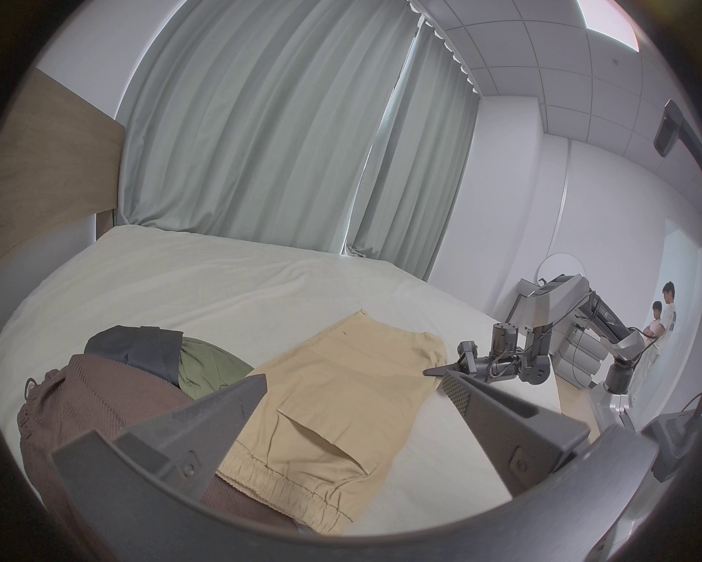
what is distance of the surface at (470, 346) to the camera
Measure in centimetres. Somewhere near 34.8 cm.
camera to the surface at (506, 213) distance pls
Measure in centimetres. The depth is 164.0 cm.
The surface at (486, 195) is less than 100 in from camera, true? yes
